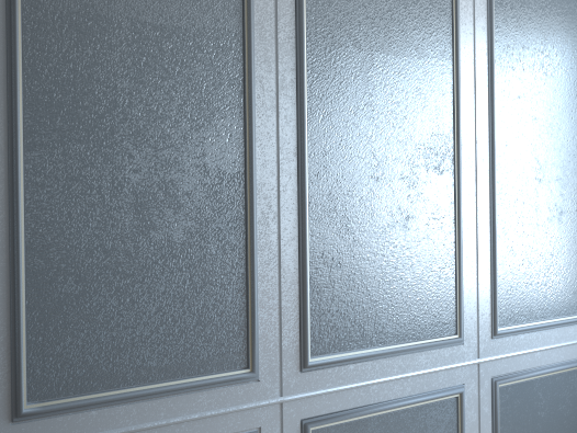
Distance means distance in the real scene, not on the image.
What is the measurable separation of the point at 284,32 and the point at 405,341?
1211 mm

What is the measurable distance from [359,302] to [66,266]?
1.13 m

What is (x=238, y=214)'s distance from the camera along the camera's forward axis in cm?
305

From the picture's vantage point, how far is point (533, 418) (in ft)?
13.4

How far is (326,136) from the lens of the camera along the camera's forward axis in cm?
330

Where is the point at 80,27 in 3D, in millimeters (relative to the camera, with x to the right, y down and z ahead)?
(-570, -519, 2691)

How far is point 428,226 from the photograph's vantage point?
364 centimetres

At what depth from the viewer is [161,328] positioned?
113 inches

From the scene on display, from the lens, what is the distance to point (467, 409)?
380 cm

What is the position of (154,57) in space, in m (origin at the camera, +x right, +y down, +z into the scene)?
(-0.39, -0.46, 2.85)

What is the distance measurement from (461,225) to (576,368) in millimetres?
1041

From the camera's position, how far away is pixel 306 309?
3219mm

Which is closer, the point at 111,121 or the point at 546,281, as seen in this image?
the point at 111,121

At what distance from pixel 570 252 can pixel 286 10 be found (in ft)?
6.10

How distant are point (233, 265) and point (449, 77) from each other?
1252mm

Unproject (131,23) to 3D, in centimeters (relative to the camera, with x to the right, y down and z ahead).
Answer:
(-45, -55, 280)

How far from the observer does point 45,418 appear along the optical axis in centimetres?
263

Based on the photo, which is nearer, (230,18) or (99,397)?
(99,397)

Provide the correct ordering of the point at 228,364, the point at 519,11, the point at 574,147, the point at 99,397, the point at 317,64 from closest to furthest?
the point at 99,397, the point at 228,364, the point at 317,64, the point at 519,11, the point at 574,147

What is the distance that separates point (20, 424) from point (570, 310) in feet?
8.48

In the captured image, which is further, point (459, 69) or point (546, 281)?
point (546, 281)

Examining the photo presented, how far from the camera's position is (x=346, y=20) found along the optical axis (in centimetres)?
336

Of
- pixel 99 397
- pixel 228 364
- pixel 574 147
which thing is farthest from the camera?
pixel 574 147
